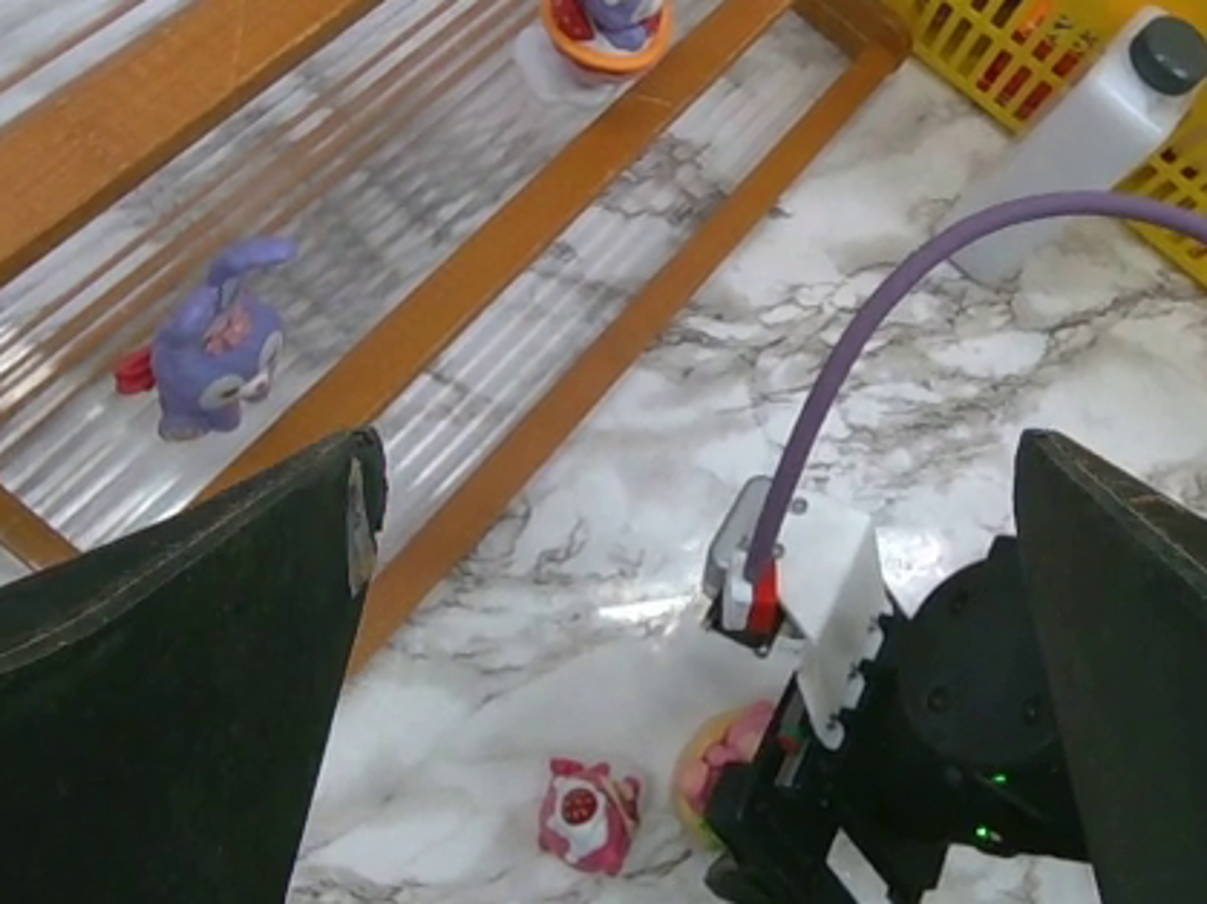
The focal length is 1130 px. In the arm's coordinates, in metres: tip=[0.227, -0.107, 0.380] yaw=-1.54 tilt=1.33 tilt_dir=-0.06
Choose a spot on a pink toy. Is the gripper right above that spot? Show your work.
Pink toy: at (591, 810)
Spot straight below the gripper: (439, 727)
Error right in the image ≈ 0.057 m
Error up in the image ≈ -0.033 m
Image right, in the arm's axes = (cos(yaw), sin(yaw)) = (cos(-1.54), sin(-1.54)) = (0.031, -1.000)
Image up, in the arm's axes = (-sin(yaw), cos(yaw)) = (1.000, 0.031)
Move = error right × image right + error up × image up = 0.057 × (0.031, -1.000) + (-0.033) × (1.000, 0.031) = (-0.031, -0.058) m
Target = tip + move = (0.227, -0.107) + (-0.031, -0.058) = (0.196, -0.165) m
Distance to move = √((-0.031)² + (-0.058)²) = 0.066 m
Lined up (within 0.02 m)? 0.066 ≥ 0.02, so no
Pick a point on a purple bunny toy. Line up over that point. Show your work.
Purple bunny toy: at (211, 361)
Spot straight below the gripper: (439, 727)
Error right in the image ≈ -0.084 m
Error up in the image ≈ 0.069 m
Image right, in the arm's axes = (cos(yaw), sin(yaw)) = (cos(-1.54), sin(-1.54)) = (0.031, -1.000)
Image up, in the arm's axes = (-sin(yaw), cos(yaw)) = (1.000, 0.031)
Move = error right × image right + error up × image up = -0.084 × (0.031, -1.000) + 0.069 × (1.000, 0.031) = (0.066, 0.086) m
Target = tip + move = (0.227, -0.107) + (0.066, 0.086) = (0.293, -0.021) m
Distance to move = √(0.066² + 0.086²) = 0.108 m
Lined up before moving (within 0.02 m)? 0.108 ≥ 0.02, so no
